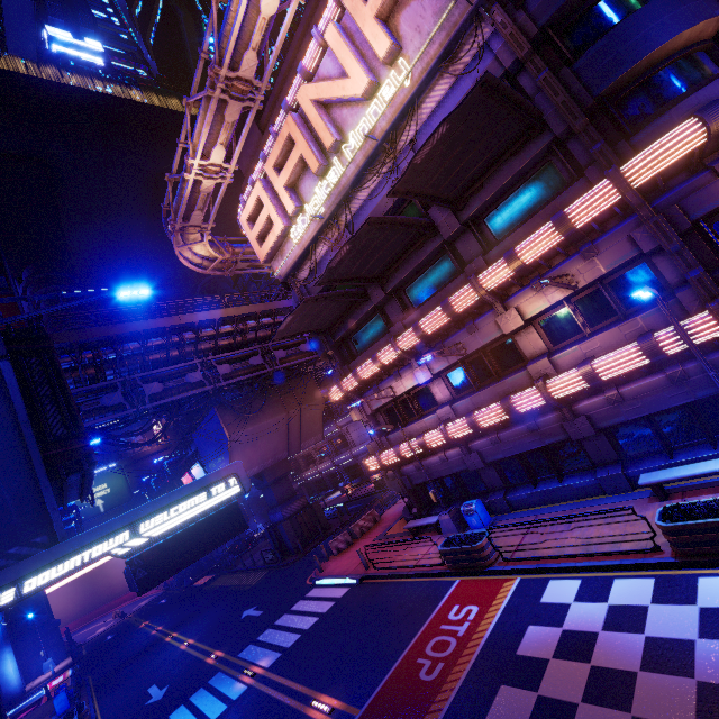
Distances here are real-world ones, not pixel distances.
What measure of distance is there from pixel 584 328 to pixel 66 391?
53.0 feet

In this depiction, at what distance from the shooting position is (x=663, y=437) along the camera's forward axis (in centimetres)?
1217

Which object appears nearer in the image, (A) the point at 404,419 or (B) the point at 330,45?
(B) the point at 330,45

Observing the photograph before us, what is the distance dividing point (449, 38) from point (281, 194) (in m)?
10.2

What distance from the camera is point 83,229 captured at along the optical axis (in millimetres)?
72625

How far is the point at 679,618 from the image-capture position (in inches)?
298

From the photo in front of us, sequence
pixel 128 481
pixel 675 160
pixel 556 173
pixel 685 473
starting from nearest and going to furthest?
pixel 675 160 < pixel 685 473 < pixel 556 173 < pixel 128 481

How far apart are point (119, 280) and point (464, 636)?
90.1 meters

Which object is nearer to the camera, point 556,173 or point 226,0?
point 556,173

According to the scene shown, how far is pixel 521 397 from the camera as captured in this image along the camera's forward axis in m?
13.8

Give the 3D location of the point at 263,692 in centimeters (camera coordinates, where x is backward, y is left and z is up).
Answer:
(-1309, 350, -1213)

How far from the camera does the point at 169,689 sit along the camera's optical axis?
17.8 meters

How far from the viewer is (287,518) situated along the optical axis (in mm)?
31391

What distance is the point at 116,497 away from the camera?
47875 mm

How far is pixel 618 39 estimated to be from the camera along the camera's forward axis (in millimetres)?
10500

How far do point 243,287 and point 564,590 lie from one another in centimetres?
7702

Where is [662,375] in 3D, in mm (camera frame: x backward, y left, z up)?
(-11414, -9613, -517)

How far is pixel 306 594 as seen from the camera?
20.3m

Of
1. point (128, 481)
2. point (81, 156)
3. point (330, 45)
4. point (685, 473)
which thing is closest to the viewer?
point (685, 473)

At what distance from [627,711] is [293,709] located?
9.63 m

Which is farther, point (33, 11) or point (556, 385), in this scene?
point (33, 11)

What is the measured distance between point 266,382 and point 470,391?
1785cm

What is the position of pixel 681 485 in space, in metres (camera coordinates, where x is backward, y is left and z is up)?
(-11.47, -10.27, -4.03)
